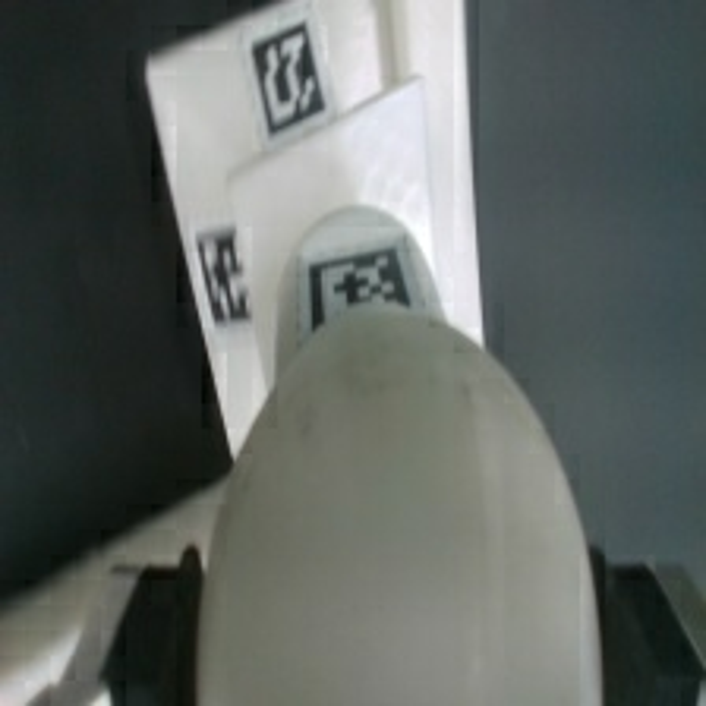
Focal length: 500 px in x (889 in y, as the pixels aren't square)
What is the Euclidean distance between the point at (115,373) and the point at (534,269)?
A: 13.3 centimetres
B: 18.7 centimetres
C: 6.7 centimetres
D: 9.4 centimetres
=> B
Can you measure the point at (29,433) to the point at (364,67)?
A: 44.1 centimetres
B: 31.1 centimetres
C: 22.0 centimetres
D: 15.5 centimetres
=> D
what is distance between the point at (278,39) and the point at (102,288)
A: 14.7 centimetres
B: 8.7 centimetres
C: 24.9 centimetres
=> B
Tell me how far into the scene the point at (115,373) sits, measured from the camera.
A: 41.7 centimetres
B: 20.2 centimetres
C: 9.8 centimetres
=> B
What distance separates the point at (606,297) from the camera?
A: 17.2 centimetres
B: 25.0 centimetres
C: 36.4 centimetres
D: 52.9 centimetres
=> B
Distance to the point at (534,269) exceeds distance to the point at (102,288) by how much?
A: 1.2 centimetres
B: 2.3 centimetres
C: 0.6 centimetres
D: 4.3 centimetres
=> D
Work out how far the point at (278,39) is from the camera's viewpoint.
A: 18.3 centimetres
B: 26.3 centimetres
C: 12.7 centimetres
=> A
